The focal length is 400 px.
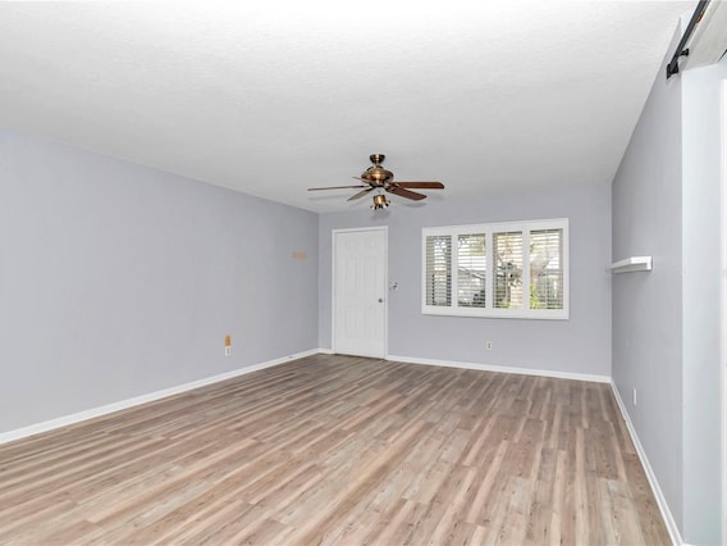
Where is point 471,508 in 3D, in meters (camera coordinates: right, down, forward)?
(0.60, 1.31, 2.24)

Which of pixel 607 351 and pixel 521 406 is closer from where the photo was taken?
pixel 521 406

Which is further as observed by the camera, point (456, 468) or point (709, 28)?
point (456, 468)

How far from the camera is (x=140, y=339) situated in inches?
161

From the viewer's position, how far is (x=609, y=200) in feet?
16.1

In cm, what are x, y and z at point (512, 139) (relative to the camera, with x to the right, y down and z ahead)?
(127, -114, 341)

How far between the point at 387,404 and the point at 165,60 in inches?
135

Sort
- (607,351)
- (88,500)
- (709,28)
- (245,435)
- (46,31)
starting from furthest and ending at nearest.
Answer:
(607,351)
(245,435)
(88,500)
(46,31)
(709,28)

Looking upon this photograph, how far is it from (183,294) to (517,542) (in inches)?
157

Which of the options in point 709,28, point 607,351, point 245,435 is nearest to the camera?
point 709,28

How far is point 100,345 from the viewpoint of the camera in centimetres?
374

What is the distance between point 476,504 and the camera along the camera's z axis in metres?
2.28

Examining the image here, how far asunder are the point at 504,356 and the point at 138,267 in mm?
4632

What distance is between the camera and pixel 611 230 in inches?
192

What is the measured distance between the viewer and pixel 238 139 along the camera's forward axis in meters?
3.40

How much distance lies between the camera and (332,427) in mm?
3448

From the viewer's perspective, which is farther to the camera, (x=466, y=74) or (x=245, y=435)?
(x=245, y=435)

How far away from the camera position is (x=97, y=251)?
3.74 meters

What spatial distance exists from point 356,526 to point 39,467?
227 centimetres

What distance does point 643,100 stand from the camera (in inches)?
105

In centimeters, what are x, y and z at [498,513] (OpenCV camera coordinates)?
(74, 131, 220)

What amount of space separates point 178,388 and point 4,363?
1.67 m

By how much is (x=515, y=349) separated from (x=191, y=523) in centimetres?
445
